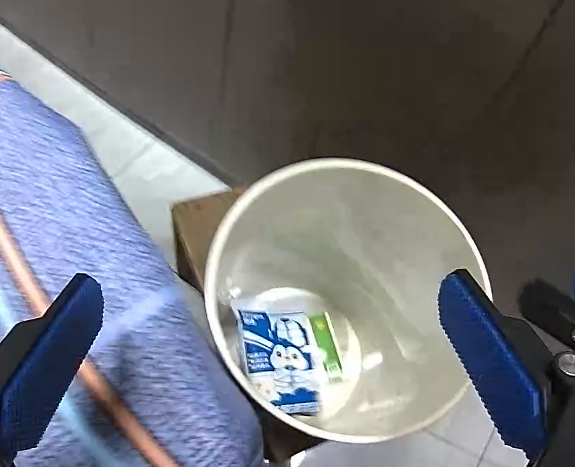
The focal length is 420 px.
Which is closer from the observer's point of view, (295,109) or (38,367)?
(38,367)

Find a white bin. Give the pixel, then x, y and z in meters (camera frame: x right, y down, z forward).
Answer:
[395, 197], at (0.071, -0.023, 0.272)

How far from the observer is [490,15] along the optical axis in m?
0.287

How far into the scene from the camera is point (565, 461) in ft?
0.153

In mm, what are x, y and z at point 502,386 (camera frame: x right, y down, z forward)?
(44, 34, 76)

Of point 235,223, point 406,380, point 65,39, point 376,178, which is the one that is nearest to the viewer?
point 235,223

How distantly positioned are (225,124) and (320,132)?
0.173 m

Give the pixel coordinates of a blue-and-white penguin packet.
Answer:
[282,351]

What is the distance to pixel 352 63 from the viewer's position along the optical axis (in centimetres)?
40.8

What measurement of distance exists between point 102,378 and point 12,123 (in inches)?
4.03

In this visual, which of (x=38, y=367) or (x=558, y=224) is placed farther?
(x=558, y=224)

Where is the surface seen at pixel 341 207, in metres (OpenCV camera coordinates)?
(0.037, -0.017, 0.289)

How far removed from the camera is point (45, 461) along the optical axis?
8.8cm

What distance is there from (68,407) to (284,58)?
437 millimetres

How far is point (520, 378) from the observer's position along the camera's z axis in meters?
0.069

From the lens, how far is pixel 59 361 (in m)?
0.081

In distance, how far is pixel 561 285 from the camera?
464 millimetres

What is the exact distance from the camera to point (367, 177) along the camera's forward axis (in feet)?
0.862

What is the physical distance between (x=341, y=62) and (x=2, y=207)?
376 mm
